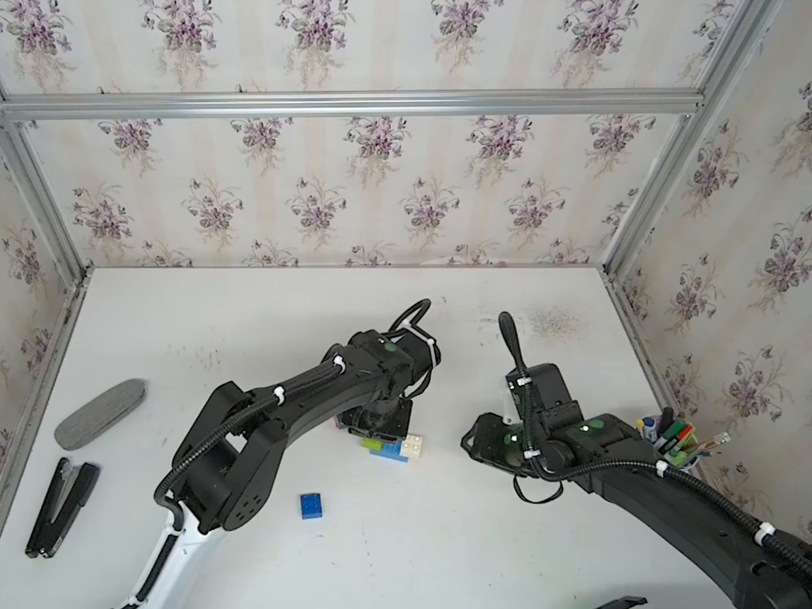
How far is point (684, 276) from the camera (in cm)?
105.9
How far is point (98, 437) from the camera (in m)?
0.949
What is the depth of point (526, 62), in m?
0.945
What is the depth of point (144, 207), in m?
1.139
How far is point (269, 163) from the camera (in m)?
1.079
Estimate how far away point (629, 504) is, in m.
0.563
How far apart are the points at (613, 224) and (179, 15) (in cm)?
92.9
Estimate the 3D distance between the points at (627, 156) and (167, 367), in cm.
95.3
